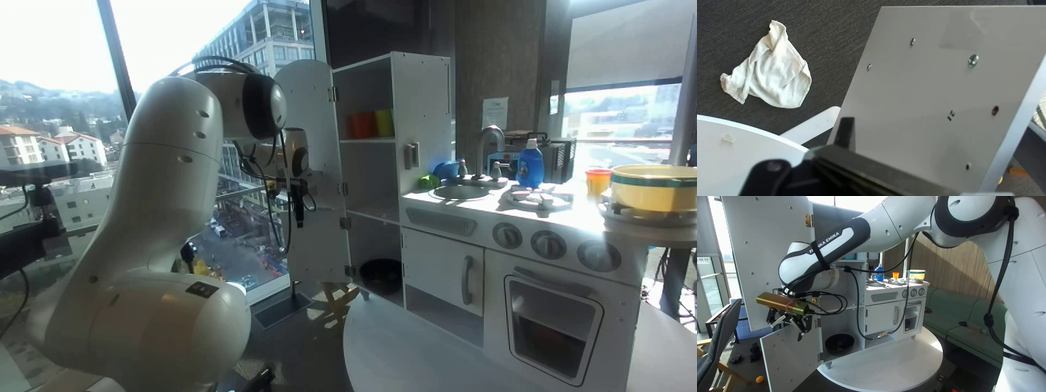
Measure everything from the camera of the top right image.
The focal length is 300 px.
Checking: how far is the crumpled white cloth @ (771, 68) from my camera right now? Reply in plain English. The camera is separated from the crumpled white cloth @ (771, 68) by 45.3 in.
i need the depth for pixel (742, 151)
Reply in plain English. The distance between the camera and pixel (742, 151) comes out to 18.3 in.
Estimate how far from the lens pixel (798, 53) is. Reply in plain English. Along the camera's viewing axis, pixel (798, 53) is 46.4 in out.
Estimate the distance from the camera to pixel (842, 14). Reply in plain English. Relative to the camera, pixel (842, 14) sits at a depth of 46.6 in.
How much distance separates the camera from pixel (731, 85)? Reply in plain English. The depth of pixel (731, 85) is 44.8 in.
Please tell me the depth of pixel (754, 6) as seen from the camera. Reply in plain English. Judging by eye, pixel (754, 6) is 43.3 in from the camera.
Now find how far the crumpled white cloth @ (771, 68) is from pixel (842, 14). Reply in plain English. Measured point to point, pixel (842, 14) and the crumpled white cloth @ (771, 68) are 13.7 in apart.
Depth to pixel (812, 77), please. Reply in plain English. The camera sees pixel (812, 77) at a depth of 48.7 in.
